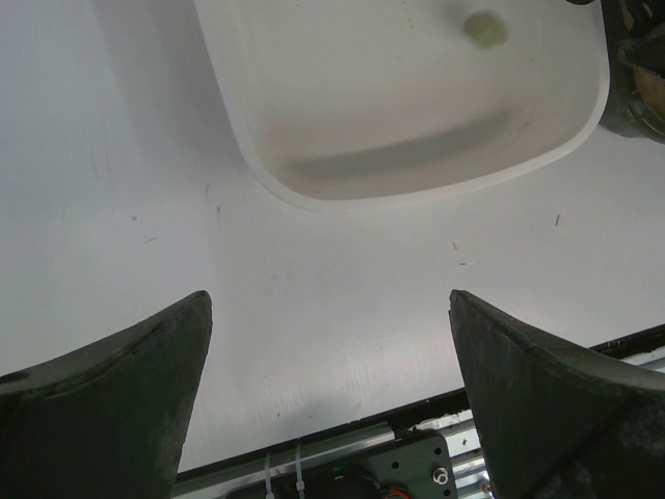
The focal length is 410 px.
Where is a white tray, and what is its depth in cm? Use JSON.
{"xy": [364, 103], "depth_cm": 34.5}
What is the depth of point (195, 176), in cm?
32.7
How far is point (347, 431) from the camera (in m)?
0.357
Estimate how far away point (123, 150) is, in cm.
31.8
